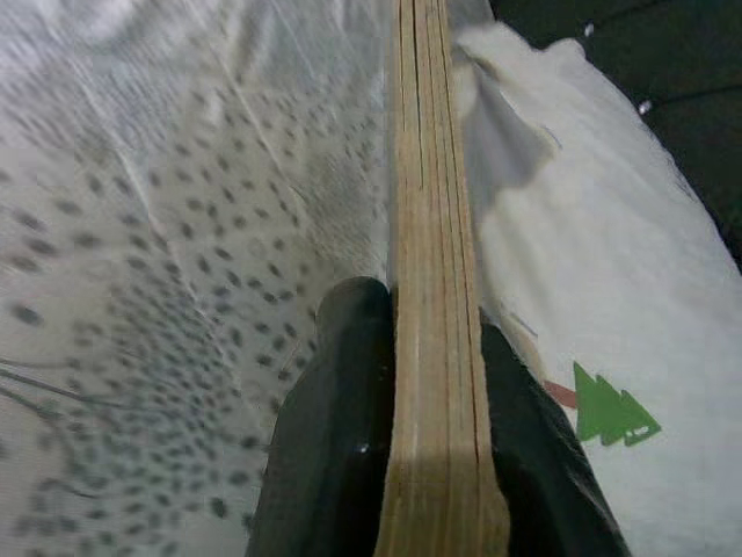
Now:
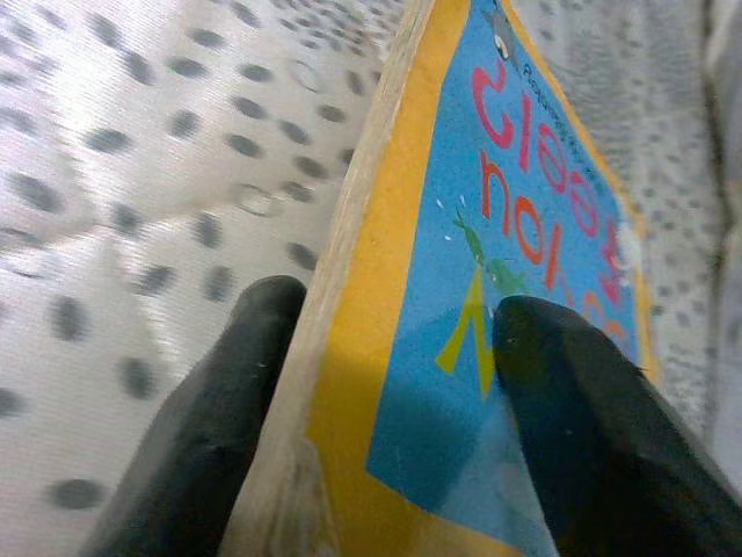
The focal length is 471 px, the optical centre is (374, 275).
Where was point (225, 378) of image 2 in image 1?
on the gripper
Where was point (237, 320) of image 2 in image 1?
on the gripper
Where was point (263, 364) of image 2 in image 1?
on the gripper
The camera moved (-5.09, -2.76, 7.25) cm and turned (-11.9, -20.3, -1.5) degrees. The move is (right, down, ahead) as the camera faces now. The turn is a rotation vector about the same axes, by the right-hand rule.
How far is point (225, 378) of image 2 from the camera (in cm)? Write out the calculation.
Match in image 1: it moves with the camera, so can't triangulate
Depth by eye ≈ 7.0 cm
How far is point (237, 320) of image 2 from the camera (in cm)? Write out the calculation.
Match in image 1: it moves with the camera, so can't triangulate
Depth by eye ≈ 8.5 cm
